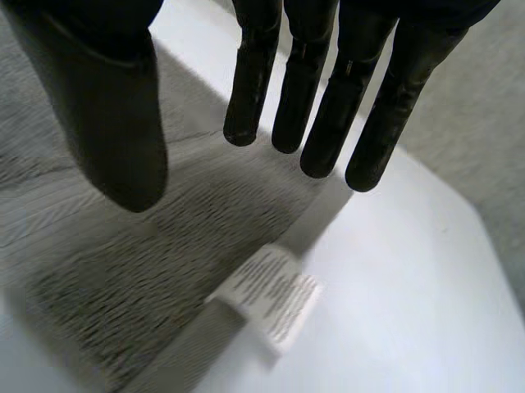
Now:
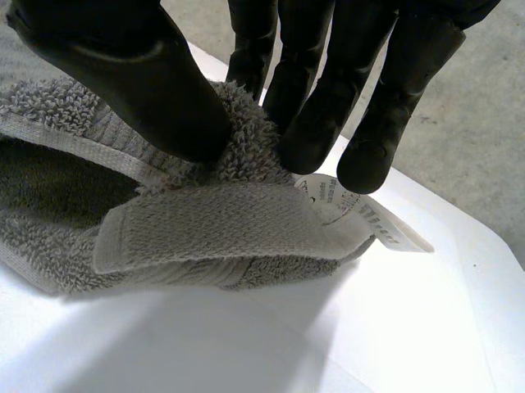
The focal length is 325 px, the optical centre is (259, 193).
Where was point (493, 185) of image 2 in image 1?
[474, 158]
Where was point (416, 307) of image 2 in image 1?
[385, 256]
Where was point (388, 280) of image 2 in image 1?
[363, 230]
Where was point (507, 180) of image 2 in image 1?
[488, 154]
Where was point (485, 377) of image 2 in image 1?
[437, 319]
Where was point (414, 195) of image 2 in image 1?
[398, 160]
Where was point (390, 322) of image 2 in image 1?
[360, 266]
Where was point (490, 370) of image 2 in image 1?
[442, 314]
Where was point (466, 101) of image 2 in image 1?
[462, 70]
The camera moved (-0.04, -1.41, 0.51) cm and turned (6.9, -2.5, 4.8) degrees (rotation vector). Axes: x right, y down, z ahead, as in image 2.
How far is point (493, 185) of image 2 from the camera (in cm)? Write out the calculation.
Match in image 1: (474, 158)
Lens distortion: small
Without the rotation = (474, 158) rotated by (-6.9, 2.5, -4.8) degrees = (491, 178)
Disparity in y = 178 − 185 = -7 px, too small to triangulate
Estimated depth ≈ 58.8 cm
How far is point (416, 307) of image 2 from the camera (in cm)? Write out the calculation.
Match in image 1: (385, 256)
Lens distortion: small
Without the rotation = (385, 256) rotated by (-6.9, 2.5, -4.8) degrees = (412, 287)
Disparity in y = 287 − 307 = -20 px
Pixels from centre = 287 − 193 = 94 px
Depth = (focal length × move down − pixels from centre × move ahead) / disparity = (325 × (-1.41) − 94 × 0.51) / (-20) = (-458.25 − 47.94) / (-20) = -506.19 / (-20) = 25.3 cm
